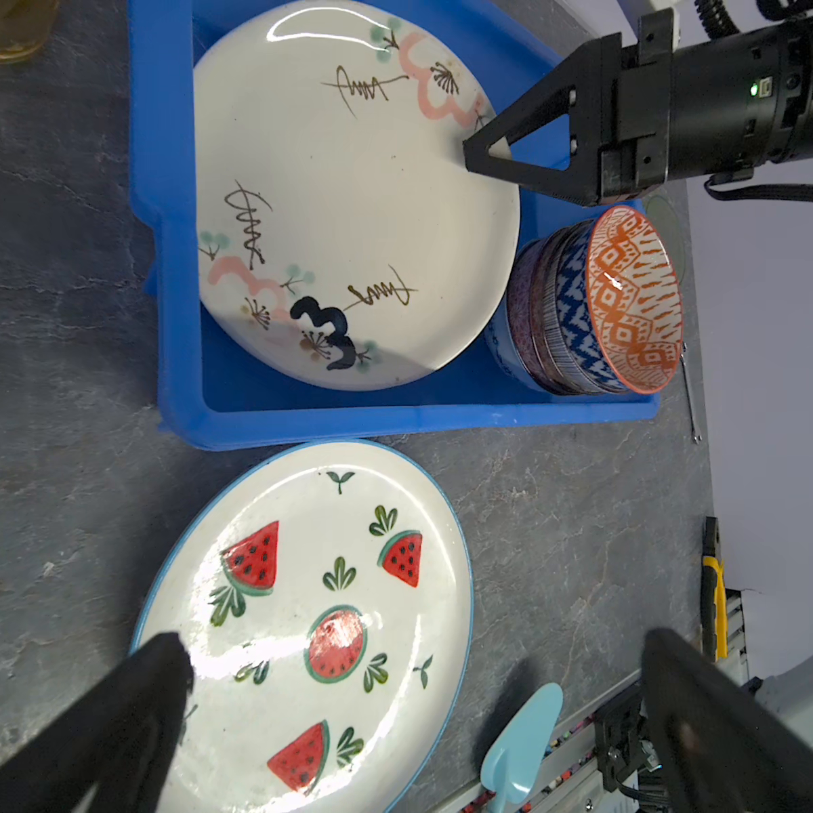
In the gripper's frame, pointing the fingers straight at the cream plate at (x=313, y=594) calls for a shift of 5.0 cm left and 12.3 cm down.
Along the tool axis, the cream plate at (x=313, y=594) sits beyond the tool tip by 12.7 cm.
